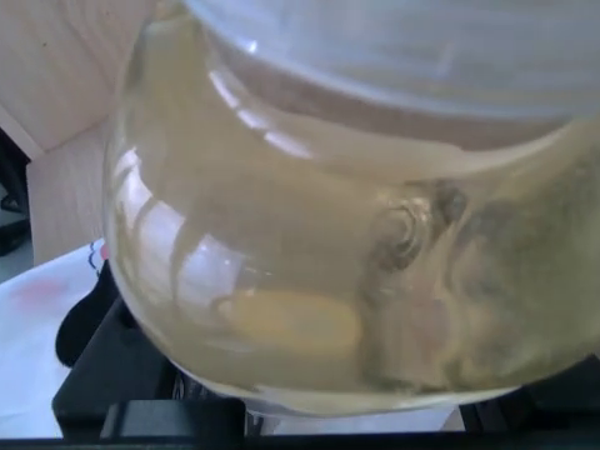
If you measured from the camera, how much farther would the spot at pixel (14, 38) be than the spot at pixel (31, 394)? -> ~209mm.
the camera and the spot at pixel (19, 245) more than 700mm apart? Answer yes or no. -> Yes.
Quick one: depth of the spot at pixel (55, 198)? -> ~436mm.
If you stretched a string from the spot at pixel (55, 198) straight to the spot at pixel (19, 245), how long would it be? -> ~1167mm.
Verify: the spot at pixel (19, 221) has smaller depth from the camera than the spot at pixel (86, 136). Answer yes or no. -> No.
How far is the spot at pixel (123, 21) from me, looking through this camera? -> ~468mm.
